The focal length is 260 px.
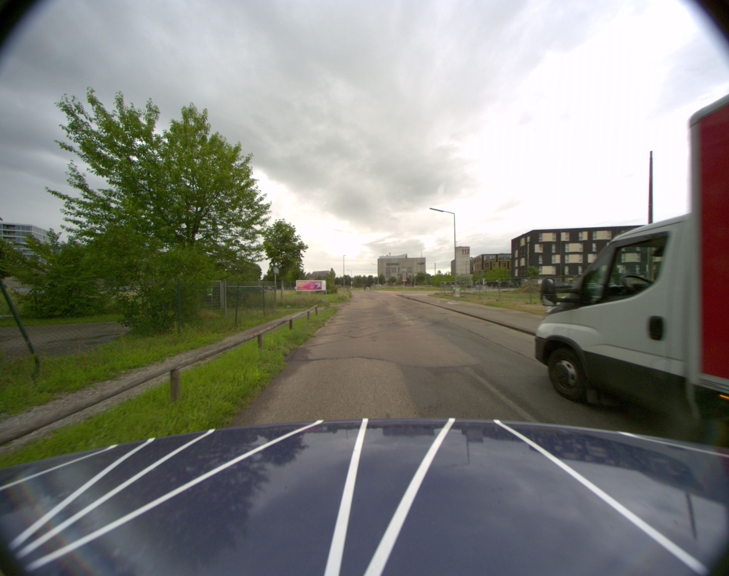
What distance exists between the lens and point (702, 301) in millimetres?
1957

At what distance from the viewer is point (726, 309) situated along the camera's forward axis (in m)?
2.01

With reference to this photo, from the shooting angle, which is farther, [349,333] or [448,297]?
[448,297]

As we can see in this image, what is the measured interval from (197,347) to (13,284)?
14.0 metres

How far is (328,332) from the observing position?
9516 millimetres

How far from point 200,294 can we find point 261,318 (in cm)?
330

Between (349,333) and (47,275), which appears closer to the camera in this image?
(349,333)

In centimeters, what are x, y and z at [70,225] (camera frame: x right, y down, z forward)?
(-1062, -236, 921)

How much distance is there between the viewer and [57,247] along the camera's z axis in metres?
13.2

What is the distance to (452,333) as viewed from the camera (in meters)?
8.96

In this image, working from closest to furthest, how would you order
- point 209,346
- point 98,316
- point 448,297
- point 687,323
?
1. point 687,323
2. point 209,346
3. point 98,316
4. point 448,297

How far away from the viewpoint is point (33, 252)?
494 inches

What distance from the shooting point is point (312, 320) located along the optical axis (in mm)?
11838

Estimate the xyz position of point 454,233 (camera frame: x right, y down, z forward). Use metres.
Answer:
(8.45, -5.43, 24.39)

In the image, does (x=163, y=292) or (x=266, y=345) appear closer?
(x=266, y=345)

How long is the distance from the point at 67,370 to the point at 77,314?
40.5 feet

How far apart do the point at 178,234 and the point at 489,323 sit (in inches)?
564

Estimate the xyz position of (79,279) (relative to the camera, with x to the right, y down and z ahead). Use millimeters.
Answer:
(-14579, -567, 13013)

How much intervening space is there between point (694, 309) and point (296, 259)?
21.3m

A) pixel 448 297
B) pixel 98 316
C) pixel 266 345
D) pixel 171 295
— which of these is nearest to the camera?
pixel 266 345

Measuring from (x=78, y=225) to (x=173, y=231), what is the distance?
2.93 metres

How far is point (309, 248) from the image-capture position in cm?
2137

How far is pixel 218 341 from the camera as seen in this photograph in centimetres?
812
